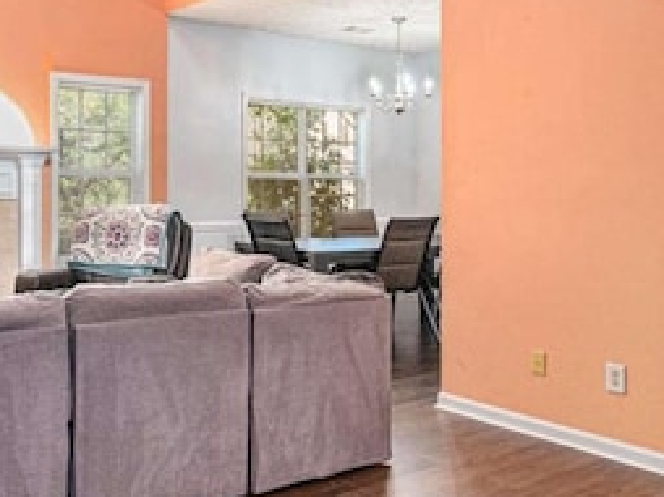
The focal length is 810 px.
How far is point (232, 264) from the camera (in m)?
3.684
